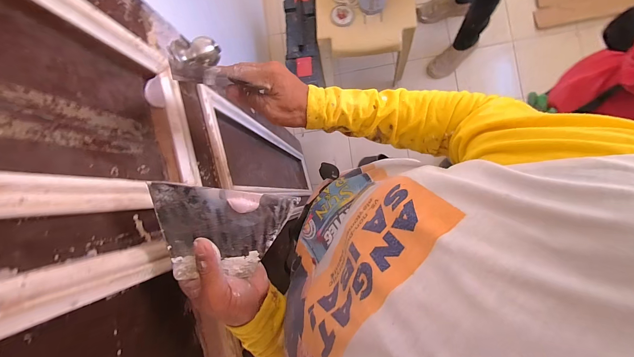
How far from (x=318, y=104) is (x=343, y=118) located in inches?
1.47

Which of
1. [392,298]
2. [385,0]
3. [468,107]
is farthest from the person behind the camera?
[385,0]

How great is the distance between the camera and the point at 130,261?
0.792 ft

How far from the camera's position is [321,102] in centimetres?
34.2

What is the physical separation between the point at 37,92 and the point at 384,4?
1189 mm

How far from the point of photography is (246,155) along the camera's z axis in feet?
2.332

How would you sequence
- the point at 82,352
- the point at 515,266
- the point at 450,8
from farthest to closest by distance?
the point at 450,8, the point at 82,352, the point at 515,266

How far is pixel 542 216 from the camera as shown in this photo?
0.503 ft

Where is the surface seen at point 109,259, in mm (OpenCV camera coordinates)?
(-175, 69, 224)

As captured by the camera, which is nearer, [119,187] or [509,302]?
[509,302]

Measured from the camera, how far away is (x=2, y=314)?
0.151 metres

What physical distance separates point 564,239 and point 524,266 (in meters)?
0.024

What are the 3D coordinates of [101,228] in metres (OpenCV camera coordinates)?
(-0.195, 0.045, 0.240)

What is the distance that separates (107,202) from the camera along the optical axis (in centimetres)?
23.7

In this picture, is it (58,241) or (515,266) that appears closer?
(515,266)

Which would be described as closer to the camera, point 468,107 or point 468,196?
point 468,196

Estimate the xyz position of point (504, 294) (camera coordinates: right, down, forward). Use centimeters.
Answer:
(10.6, 6.6, 15.1)

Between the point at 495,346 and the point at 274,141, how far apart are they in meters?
0.862

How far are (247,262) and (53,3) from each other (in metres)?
0.313

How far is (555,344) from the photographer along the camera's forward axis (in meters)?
0.130

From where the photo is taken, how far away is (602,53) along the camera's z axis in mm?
612

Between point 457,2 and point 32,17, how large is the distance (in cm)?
165.2

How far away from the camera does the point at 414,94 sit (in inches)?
13.85
